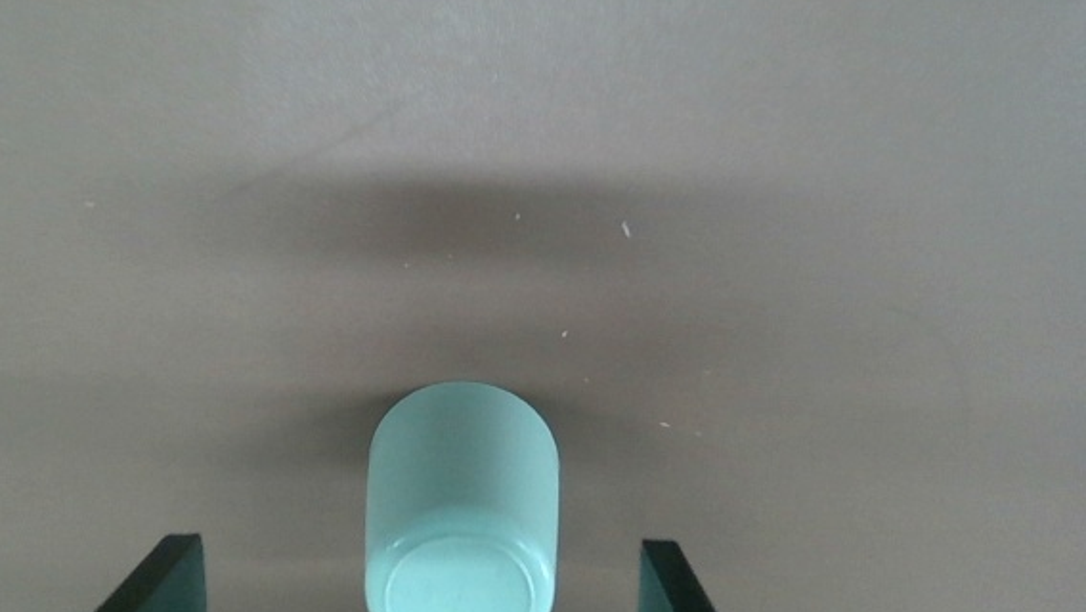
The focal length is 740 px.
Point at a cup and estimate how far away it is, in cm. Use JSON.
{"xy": [461, 515], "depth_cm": 21.4}
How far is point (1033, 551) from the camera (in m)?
0.306
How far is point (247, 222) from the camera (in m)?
0.270
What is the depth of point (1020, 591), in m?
0.311
